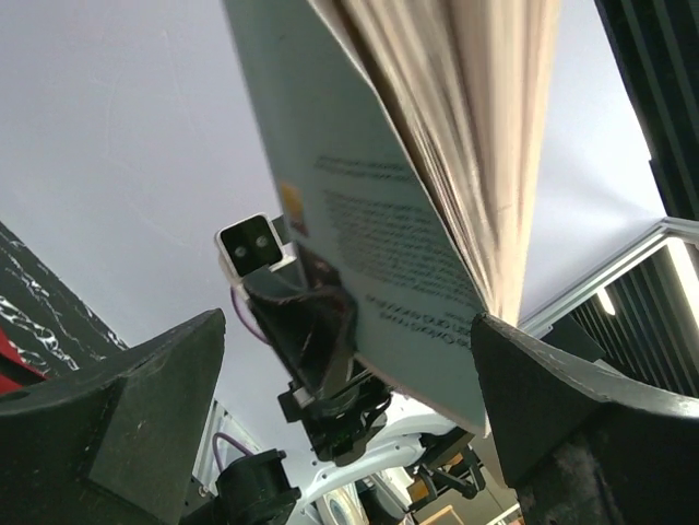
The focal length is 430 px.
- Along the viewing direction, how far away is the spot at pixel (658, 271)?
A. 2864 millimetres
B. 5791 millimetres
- A
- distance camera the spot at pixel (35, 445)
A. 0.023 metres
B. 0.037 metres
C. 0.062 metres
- C
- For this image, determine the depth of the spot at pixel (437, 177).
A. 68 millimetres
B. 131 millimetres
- B
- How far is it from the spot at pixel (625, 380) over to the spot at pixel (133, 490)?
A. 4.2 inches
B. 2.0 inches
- A
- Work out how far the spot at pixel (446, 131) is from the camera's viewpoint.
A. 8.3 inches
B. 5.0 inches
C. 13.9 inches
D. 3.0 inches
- B
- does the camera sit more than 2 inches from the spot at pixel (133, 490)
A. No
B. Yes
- B
